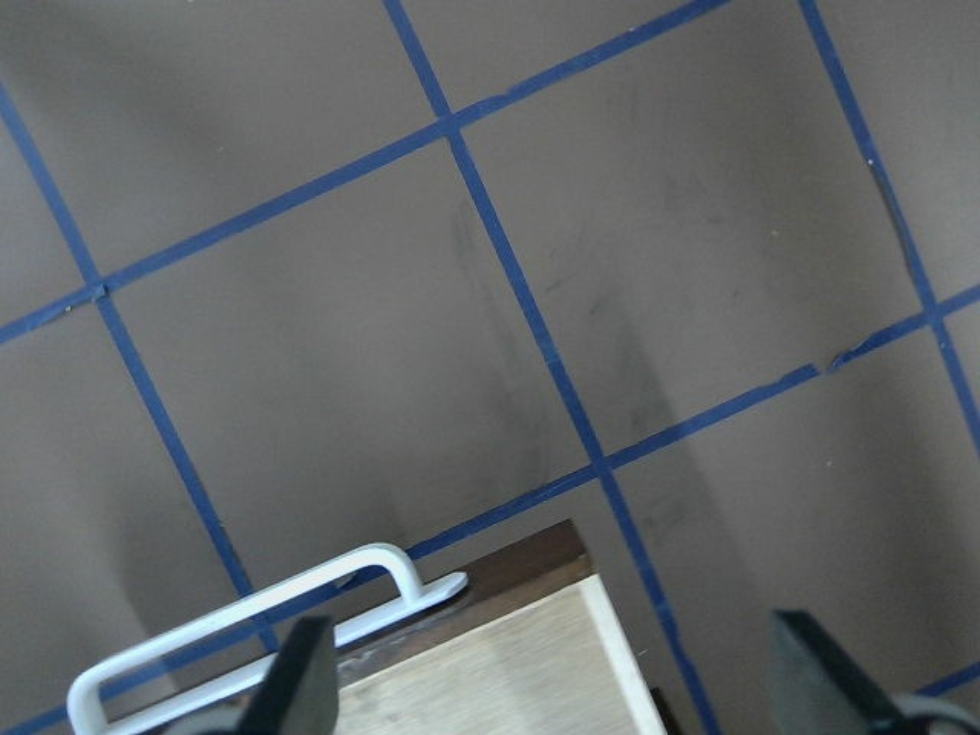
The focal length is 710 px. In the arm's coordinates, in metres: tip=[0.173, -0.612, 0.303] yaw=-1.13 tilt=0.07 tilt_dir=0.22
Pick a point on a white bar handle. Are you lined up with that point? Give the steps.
White bar handle: pixel (86, 712)
Where the gripper would land: (506, 446)
Error right in the image: about -0.196 m
Error up in the image: about -0.098 m
Image right, in the arm's axes = (cos(yaw), sin(yaw)) = (cos(-1.13), sin(-1.13)) = (0.427, -0.904)
Image up, in the arm's axes = (-sin(yaw), cos(yaw)) = (0.904, 0.427)
Move = error right * image right + error up * image up = -0.196 * (0.427, -0.904) + (-0.098) * (0.904, 0.427) = (-0.172, 0.135) m
Target = tip + move = (0.173, -0.612) + (-0.172, 0.135) = (0.001, -0.477) m
Length of the move = sqrt((-0.172)^2 + 0.135^2) = 0.219 m
Lined up (within 0.02 m)? 0.219 >= 0.02, so no
